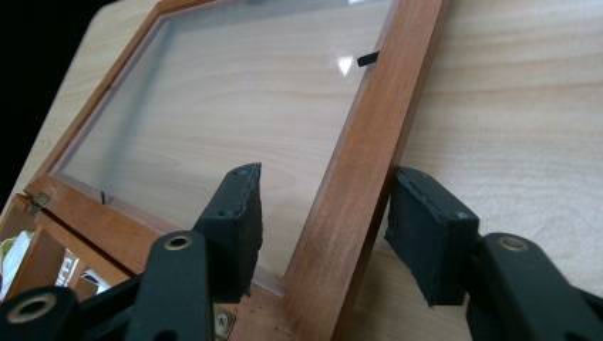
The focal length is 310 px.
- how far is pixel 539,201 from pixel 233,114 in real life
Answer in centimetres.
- 16.4 centimetres
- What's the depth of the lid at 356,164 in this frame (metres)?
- 0.090 metres
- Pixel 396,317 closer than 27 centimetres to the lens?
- yes
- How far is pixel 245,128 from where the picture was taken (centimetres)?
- 19.1 centimetres
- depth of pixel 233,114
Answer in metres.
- 0.200 metres
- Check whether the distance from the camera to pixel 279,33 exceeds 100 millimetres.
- yes
